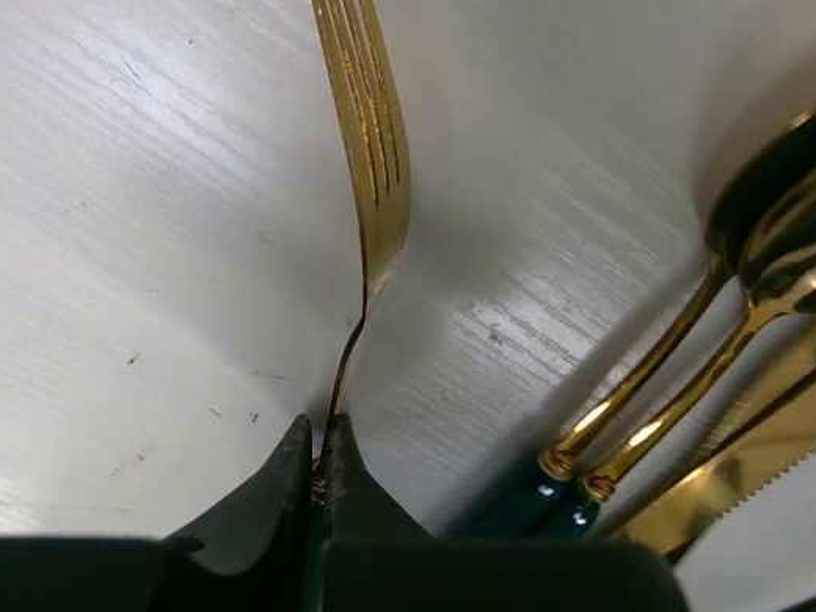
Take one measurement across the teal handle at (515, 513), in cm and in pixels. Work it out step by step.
Physical span: about 1.3 cm
Edge pixels: (494, 493), (533, 530)
Span in pixels = sqrt((533 - 494)^2 + (530 - 493)^2) = 54 px
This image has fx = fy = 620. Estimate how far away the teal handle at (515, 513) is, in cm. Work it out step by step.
Distance from the camera = focal length * physical span / span in pixels = 620 * 1.3 / 54 = 14.9 cm
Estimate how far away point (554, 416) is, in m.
0.141
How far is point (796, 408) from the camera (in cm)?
12.4
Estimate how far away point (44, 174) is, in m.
0.120
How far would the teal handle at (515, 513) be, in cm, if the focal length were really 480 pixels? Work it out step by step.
Distance from the camera = focal length * physical span / span in pixels = 480 * 1.3 / 54 = 11.6 cm
